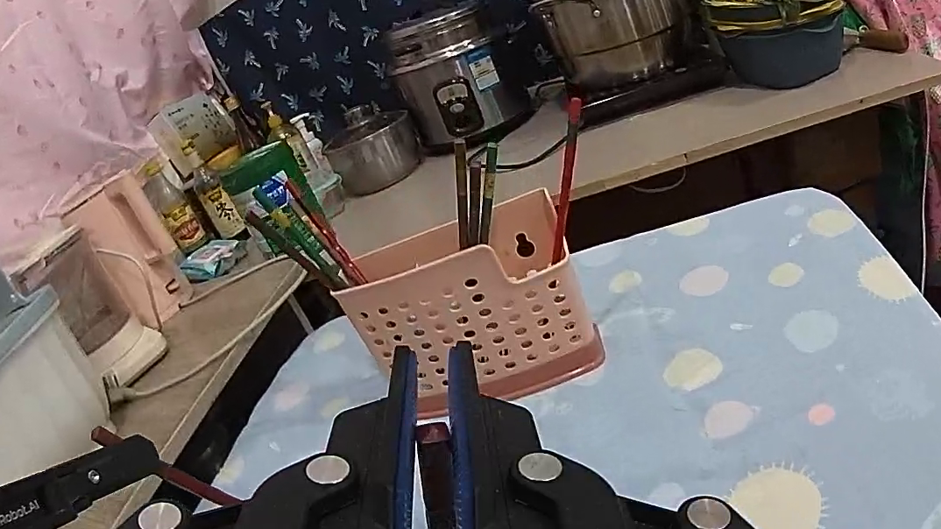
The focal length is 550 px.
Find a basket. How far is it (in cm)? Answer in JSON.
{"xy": [428, 295], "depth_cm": 41.4}
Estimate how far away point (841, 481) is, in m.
0.229
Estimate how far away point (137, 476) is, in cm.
18.7
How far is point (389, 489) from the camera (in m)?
0.078
